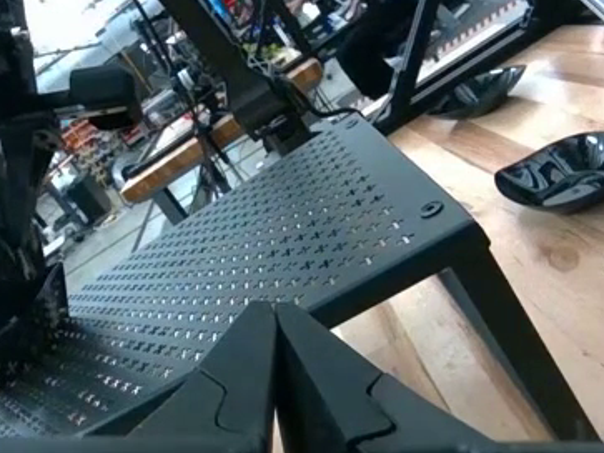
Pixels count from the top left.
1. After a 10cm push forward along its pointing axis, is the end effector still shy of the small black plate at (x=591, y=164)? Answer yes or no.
Yes
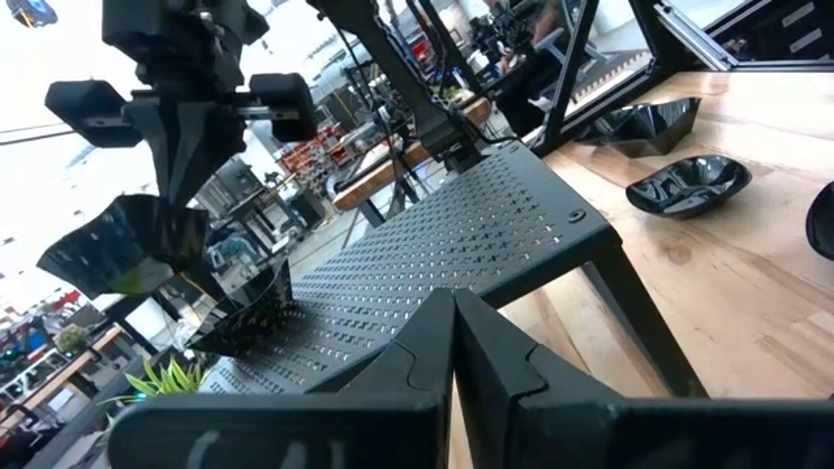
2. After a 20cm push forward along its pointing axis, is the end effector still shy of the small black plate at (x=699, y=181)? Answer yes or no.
Yes
